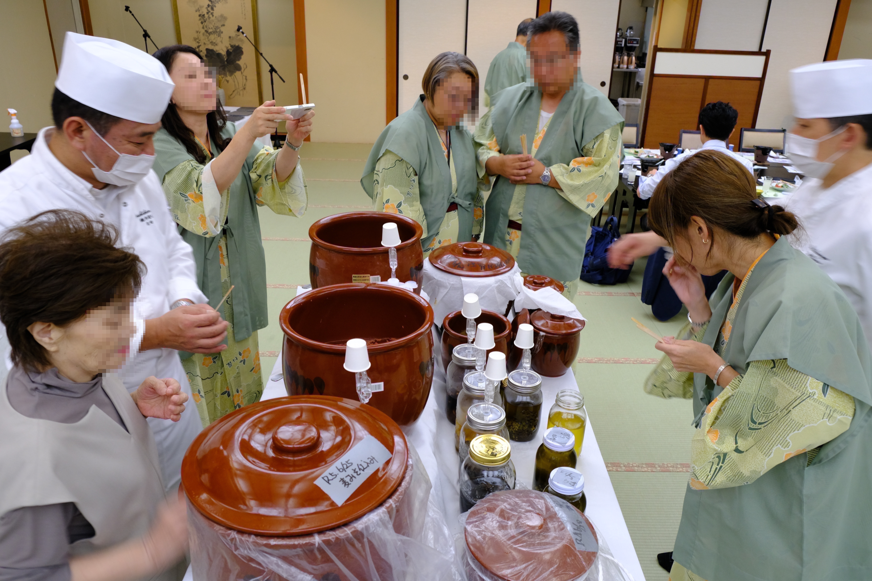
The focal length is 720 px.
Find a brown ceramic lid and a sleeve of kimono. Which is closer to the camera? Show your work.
Brown ceramic lid: at (290, 465), depth ≈ 107.1 cm
Sleeve of kimono: at (765, 423), depth ≈ 145.4 cm
Depths: 107.1 < 145.4
Closer: brown ceramic lid
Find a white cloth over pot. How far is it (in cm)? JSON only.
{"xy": [461, 286], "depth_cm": 193.9}
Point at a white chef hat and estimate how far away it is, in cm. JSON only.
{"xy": [113, 78], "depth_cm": 157.8}
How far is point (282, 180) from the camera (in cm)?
244.9
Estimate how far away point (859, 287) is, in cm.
187.6
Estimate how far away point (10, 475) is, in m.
1.101
